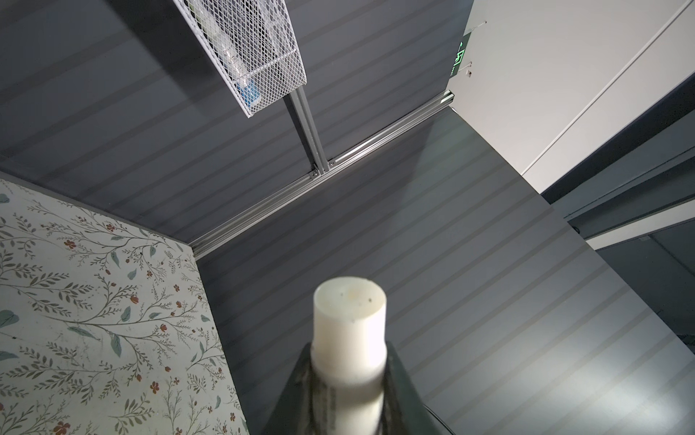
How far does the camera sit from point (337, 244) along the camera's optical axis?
70.7 cm

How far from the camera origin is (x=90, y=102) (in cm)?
36.6

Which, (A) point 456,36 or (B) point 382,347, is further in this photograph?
(A) point 456,36

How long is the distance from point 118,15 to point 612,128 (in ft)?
7.146

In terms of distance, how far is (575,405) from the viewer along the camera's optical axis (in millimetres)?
519

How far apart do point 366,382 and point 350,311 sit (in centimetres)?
2.2

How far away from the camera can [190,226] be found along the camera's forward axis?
0.681m

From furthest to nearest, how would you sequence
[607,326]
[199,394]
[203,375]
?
[607,326] > [203,375] > [199,394]

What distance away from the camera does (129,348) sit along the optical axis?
0.393 meters

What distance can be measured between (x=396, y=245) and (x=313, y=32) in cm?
49.6

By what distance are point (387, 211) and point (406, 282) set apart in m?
0.194

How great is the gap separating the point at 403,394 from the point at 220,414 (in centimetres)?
60.5

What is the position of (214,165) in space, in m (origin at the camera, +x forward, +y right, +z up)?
(0.567, -0.311, 0.113)

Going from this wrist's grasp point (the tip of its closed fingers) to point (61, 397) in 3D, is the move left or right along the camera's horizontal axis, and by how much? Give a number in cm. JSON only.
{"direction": "left", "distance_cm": 34.2}

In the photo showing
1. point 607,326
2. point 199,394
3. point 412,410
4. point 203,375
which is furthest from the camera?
point 607,326

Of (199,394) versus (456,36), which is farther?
(456,36)

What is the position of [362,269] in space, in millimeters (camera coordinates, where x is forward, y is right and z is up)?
(673, 42, -132)

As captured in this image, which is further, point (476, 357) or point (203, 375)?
point (476, 357)

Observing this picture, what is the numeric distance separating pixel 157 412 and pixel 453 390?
57.4cm

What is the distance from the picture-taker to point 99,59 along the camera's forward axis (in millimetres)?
335

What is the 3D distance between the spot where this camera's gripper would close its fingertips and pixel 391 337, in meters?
0.572

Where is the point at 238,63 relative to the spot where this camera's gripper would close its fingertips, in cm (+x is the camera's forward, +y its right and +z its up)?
(23.7, -14.8, 24.6)

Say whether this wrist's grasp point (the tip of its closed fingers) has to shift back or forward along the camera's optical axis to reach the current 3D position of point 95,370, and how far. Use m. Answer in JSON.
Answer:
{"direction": "forward", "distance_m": 0.243}

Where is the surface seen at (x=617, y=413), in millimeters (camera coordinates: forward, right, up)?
(506, 562, -380)

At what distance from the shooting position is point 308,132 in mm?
606

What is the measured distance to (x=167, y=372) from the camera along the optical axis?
43.4cm

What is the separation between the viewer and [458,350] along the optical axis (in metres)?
0.579
